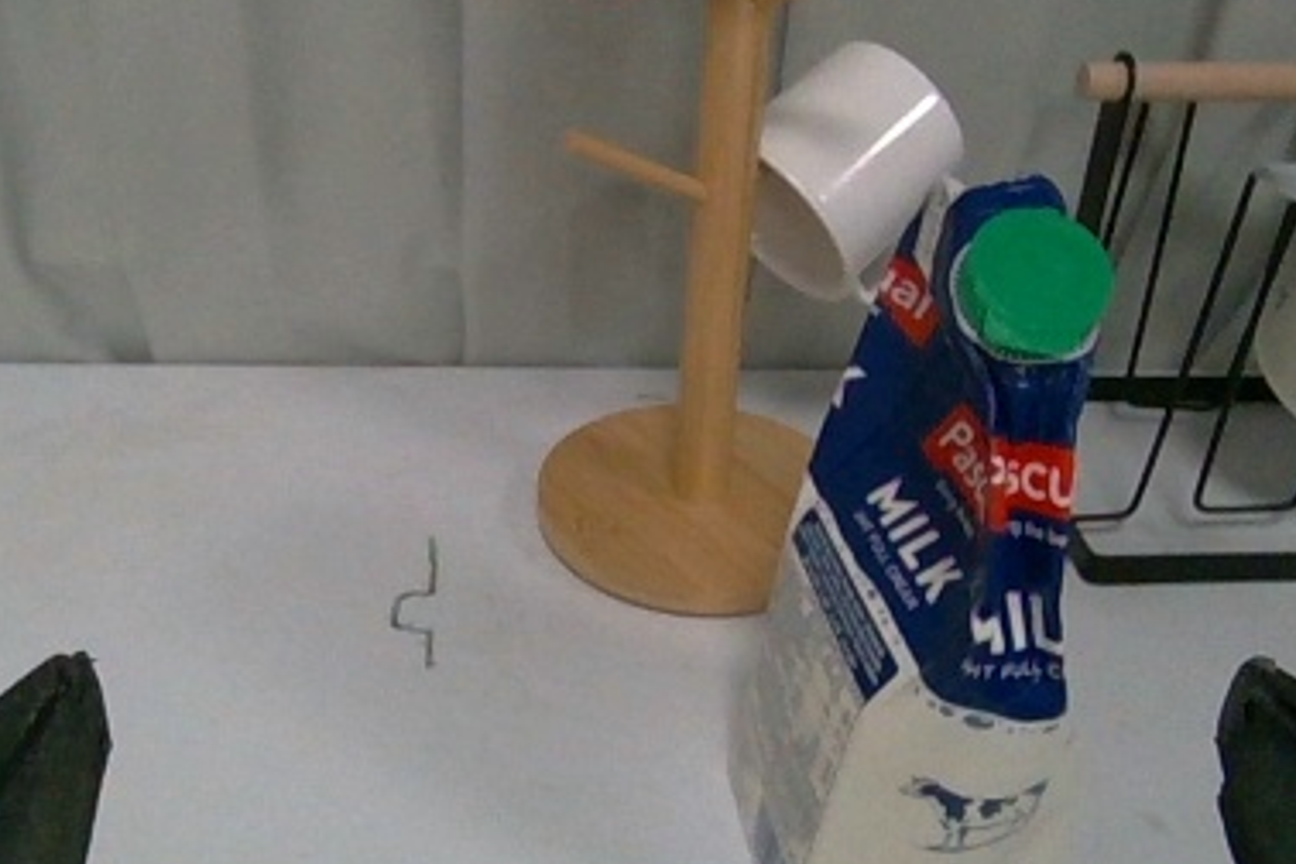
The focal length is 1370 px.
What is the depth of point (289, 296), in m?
0.611
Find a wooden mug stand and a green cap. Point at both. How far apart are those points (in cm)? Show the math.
Wooden mug stand: at (666, 498), depth ≈ 53.1 cm
Green cap: at (1033, 289), depth ≈ 28.1 cm
Difference in the image plane ≈ 8.0 cm
Depth difference = 53.1 - 28.1 = 25.0 cm
Total distance = √(difference in the image plane² + depth difference²) = √(8.0² + 25.0²) = 26.2 cm
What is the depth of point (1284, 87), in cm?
47.0
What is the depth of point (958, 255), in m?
0.294
